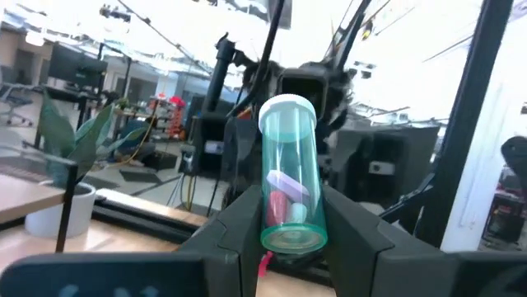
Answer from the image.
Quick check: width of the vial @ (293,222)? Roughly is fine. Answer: 0.02 m
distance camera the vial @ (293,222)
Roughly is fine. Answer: 0.09 m
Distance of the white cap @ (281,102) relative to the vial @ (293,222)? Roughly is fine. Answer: 0.06 m
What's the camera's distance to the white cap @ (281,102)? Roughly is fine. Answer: 0.12 m
